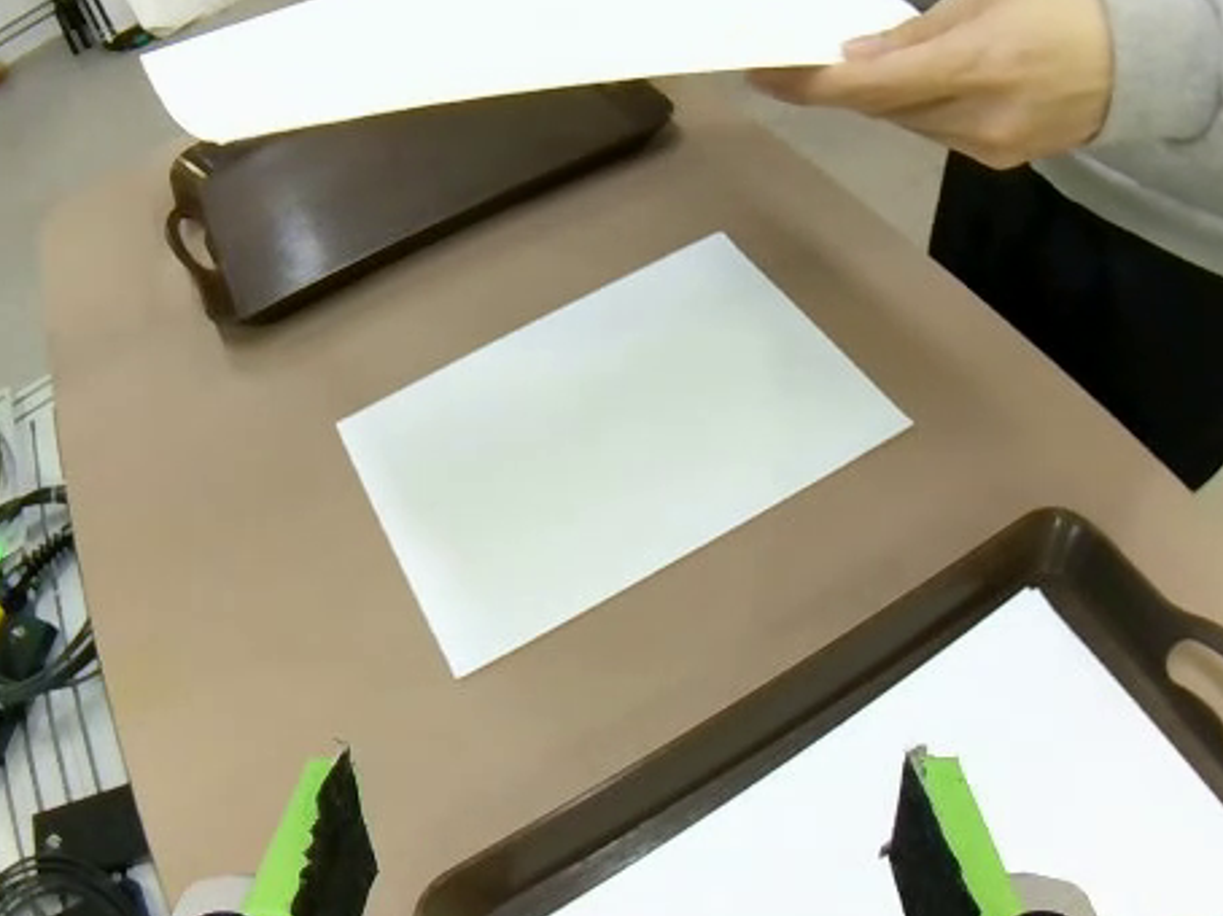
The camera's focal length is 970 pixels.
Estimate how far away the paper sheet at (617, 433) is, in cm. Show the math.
Physical size ≈ 29.3 cm
Opposite edges: (396, 553), (815, 327)
Size in the image = √((815 − 396)² + (553 − 327)²) = 476 px
Depth = focal length × physical size ÷ size in the image = 970 × 29.3 ÷ 476 = 59.7 cm
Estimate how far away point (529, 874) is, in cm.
42.2
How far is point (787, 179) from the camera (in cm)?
69.3
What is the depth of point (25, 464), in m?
0.831
